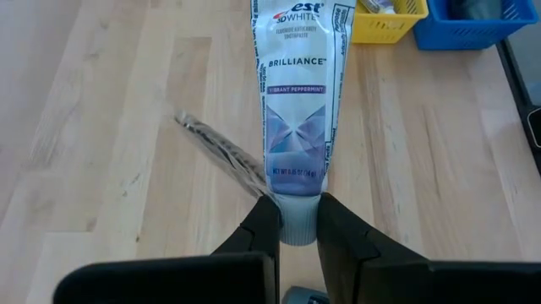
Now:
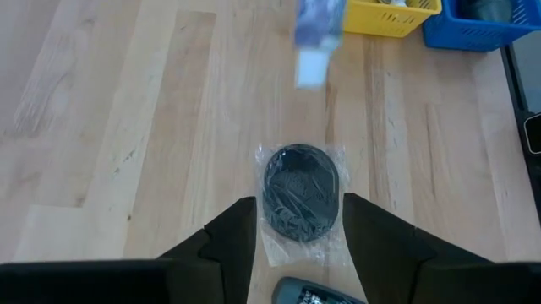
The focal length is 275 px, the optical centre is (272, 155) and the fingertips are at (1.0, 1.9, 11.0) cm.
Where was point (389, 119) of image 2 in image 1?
[386, 124]
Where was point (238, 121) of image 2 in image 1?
[238, 137]
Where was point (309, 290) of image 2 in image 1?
[317, 299]
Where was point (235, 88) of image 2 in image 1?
[233, 106]
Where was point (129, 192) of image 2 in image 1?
[137, 213]
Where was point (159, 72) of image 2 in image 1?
[160, 98]
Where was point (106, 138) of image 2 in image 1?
[113, 163]
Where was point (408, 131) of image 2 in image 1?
[407, 134]
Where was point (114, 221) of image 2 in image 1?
[123, 243]
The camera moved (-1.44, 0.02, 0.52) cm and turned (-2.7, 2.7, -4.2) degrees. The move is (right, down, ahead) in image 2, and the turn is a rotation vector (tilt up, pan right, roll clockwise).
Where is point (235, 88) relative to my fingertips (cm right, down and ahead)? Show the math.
In image 1: (233, 106)
Lens distortion: small
Corrected for the turn = (233, 106) rotated by (2.7, -2.7, 4.2) degrees = (223, 89)
Disparity in x = 223 - 235 = -12 px
Pixels from centre = 223 - 272 = -49 px
Depth = (focal length × move right - pixels from centre × move ahead) / disparity = (275 × (-1.44) - (-49) × 0.52) / (-12) = (-396 - (-25.48)) / (-12) = -370.52 / (-12) = 30.9 cm
Right of the camera = (x - centre x) × depth / focal length = (235 - 272) × 30.9 / 275 = -4.2 cm
Down from the camera = (y - centre y) × depth / focal length = (88 - 155) × 30.9 / 275 = -7.5 cm
Offset = (right, down, depth) - fingertips = (-4.2, -7.5, 30.9) - (1.0, 1.9, 11.0) = (-5.2, -9.4, 19.9) cm
Is that point where the fingertips would close? no
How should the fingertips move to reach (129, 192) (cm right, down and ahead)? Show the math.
In image 1: (137, 213)
Lens distortion: small, but there's too little parallax to triangulate reliably
Depth by eye ≈ 26.4 cm
Right of the camera ≈ -13.9 cm
Down from the camera ≈ 3.6 cm
Offset = (right, down, depth) - fingertips = (-13.9, 3.6, 26.4) - (1.0, 1.9, 11.0) = (-14.9, 1.7, 15.4) cm
Is that point where the fingertips would close? no
